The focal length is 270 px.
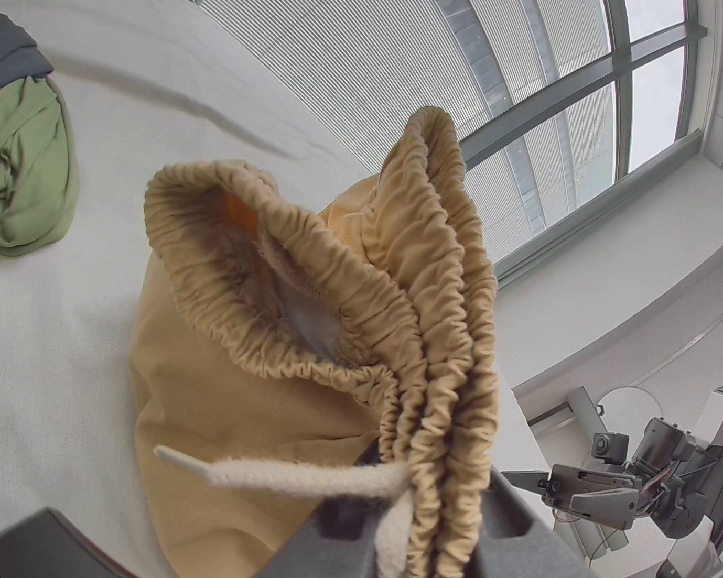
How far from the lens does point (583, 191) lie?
5.004 ft

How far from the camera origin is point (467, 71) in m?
0.960

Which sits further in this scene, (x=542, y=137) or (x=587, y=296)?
(x=587, y=296)

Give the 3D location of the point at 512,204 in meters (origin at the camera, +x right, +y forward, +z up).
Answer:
(0.953, 1.528, 0.560)

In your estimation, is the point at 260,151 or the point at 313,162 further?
the point at 313,162

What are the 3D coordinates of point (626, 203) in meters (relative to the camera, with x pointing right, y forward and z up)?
(2.005, 1.413, 0.701)

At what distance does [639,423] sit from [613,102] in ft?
8.265

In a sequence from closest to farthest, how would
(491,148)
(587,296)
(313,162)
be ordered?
1. (313,162)
2. (491,148)
3. (587,296)

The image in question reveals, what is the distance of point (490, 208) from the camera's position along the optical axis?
1.527m

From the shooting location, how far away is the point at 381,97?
1015 mm

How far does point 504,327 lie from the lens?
185.4cm

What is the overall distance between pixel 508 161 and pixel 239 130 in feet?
4.670

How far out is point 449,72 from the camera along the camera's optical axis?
3.135ft

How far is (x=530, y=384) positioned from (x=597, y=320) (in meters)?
0.720

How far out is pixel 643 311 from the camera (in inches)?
49.54

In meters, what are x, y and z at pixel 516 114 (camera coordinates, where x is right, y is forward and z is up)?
(0.753, 1.100, 0.920)

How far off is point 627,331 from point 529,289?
951mm

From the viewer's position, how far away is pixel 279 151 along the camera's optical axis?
19.02 inches

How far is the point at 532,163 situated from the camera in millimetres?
1310

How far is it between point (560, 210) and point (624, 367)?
59.70 inches

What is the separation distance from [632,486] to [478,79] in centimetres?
147.8

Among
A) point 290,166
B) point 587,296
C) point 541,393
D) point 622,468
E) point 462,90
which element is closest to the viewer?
point 622,468

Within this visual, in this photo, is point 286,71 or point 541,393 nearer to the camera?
point 286,71
